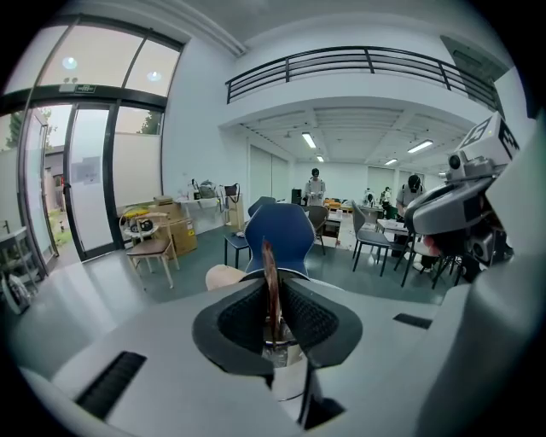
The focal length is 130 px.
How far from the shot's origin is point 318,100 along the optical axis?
1728mm

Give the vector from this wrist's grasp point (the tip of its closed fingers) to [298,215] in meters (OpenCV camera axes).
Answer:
(0.166, -0.061, 0.795)

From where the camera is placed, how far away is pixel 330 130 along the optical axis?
3.29m

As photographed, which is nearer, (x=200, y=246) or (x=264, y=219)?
(x=264, y=219)

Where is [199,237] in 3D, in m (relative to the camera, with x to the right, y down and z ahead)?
(-1.555, 0.442, 2.451)

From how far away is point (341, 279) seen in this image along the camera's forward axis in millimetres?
1333

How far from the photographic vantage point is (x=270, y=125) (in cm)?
343.3

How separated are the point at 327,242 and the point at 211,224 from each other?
8.568ft

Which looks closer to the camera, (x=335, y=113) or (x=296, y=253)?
(x=296, y=253)

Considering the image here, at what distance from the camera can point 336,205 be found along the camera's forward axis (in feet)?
20.29

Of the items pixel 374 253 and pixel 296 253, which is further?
pixel 374 253

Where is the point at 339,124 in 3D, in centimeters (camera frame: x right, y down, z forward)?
(180.5, -252.6, 284.3)

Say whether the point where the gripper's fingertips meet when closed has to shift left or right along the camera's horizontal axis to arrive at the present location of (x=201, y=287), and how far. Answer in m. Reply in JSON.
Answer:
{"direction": "left", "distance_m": 0.798}

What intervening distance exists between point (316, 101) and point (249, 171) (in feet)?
9.43

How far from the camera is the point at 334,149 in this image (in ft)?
15.88

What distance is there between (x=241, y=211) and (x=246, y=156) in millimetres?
1823

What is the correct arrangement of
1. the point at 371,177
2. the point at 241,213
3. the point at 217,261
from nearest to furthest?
the point at 217,261 < the point at 241,213 < the point at 371,177

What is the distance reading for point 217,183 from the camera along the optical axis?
316.9cm

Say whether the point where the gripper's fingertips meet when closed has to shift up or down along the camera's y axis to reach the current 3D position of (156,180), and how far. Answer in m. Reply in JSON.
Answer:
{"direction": "up", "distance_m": 0.784}

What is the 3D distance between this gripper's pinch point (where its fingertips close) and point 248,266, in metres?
0.81

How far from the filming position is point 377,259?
1.55 metres

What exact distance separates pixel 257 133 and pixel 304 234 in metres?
4.50

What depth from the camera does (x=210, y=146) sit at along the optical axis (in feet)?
8.96

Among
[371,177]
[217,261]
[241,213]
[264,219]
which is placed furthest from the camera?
[371,177]

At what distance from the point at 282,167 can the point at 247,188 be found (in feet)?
9.11

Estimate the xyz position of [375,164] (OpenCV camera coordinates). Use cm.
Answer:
(482.8, -248.1, 491.7)

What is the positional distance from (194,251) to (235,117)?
295.3 centimetres
